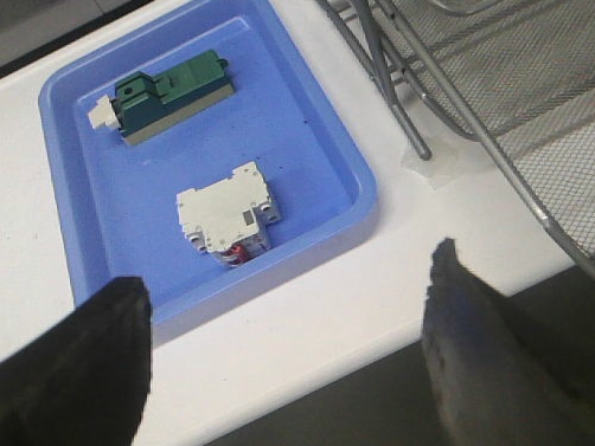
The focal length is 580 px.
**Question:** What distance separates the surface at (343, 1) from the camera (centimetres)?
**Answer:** About 57.2 cm

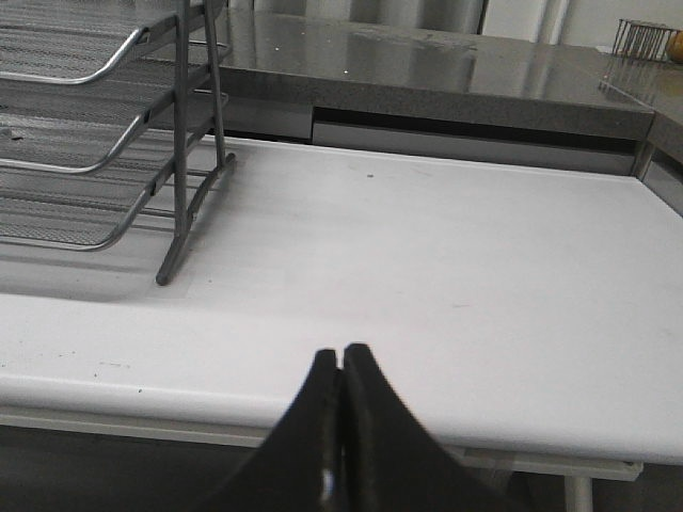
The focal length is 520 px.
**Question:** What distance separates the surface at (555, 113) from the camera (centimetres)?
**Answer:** About 69.3 cm

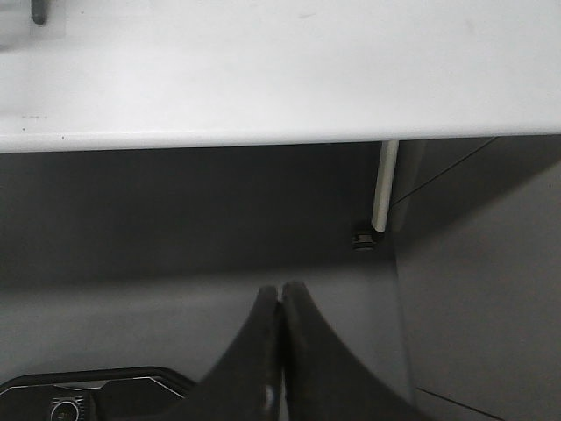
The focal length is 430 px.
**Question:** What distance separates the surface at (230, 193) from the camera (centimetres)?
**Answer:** About 115.9 cm

